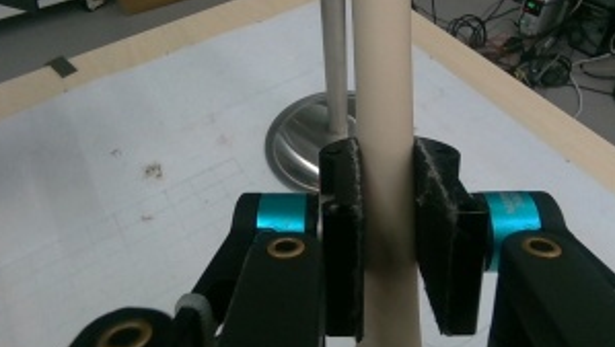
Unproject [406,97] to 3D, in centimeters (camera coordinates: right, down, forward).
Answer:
(2.3, -1.8, 10.2)

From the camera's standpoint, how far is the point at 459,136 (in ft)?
1.45

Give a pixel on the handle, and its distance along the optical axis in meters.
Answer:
(381,68), 0.099 meters

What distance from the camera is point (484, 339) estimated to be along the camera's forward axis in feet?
1.03

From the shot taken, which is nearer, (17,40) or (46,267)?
(46,267)

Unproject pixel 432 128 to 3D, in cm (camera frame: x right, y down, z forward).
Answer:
(12.9, -4.7, 45.0)

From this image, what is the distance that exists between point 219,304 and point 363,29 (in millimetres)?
65

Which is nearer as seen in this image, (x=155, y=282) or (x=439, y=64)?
(x=155, y=282)

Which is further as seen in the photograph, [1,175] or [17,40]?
[17,40]

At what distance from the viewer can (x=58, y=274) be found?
37.9 cm

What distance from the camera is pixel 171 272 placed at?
37.1cm

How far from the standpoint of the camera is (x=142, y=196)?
1.392ft

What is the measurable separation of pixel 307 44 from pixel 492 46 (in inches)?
50.06

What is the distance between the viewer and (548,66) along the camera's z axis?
1.44 meters

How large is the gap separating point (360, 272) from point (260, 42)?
0.53 meters

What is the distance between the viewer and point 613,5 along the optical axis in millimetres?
1357

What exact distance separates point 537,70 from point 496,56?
160 mm

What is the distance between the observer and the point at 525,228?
0.08 m
